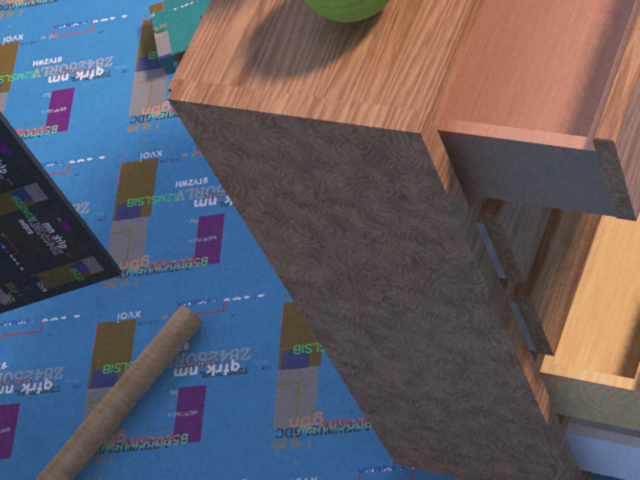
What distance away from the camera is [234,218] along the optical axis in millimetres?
1529

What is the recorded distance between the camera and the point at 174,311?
149.3cm

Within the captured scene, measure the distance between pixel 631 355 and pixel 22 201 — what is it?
0.485m

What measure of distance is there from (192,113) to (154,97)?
2.257ft

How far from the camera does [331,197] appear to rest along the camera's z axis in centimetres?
98.8

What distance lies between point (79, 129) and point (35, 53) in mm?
126

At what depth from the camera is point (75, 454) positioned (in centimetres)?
141.4

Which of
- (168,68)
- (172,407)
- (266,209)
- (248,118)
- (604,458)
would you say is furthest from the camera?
(168,68)

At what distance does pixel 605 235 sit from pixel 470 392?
7.32 inches

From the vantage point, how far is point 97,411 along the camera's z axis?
142.8cm

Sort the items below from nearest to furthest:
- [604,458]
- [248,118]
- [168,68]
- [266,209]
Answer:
[248,118] < [266,209] < [604,458] < [168,68]

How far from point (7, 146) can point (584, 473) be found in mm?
501

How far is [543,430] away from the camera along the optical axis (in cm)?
117.5

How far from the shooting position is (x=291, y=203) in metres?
1.014

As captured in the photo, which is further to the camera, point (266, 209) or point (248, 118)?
point (266, 209)

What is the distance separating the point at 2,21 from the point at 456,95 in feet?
2.856

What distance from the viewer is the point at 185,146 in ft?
5.229

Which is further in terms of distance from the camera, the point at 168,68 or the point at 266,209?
the point at 168,68

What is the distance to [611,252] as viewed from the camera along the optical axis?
4.123 feet

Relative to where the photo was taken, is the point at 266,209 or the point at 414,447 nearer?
the point at 266,209

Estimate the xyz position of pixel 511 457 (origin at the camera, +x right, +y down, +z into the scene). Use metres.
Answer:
(0.141, 0.160, 1.241)

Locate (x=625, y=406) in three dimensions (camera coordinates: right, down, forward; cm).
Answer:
(20.9, 11.4, 114.9)

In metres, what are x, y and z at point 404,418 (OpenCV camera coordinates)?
(0.063, 0.133, 1.252)
